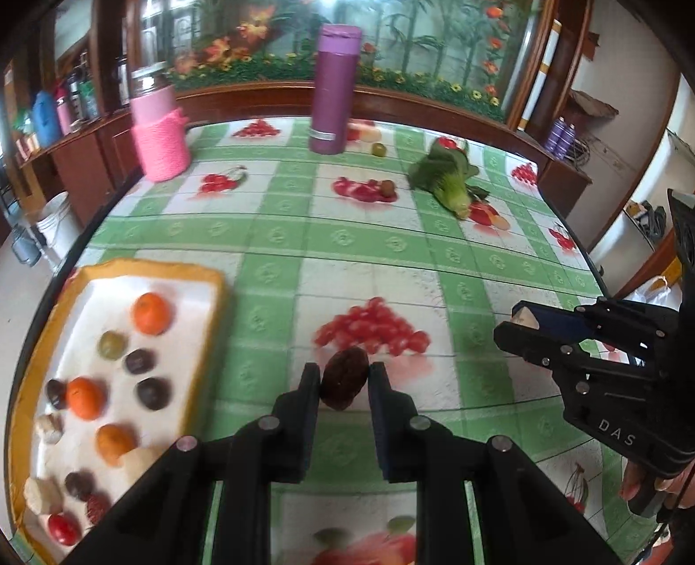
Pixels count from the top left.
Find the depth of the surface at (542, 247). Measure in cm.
~34.9 centimeters
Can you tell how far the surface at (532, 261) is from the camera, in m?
~0.317 meters
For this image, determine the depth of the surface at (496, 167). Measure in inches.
~18.8 inches
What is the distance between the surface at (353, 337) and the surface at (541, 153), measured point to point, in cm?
~140.5 centimeters
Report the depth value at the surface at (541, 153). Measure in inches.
~38.7 inches
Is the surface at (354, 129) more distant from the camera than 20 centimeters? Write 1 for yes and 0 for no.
1
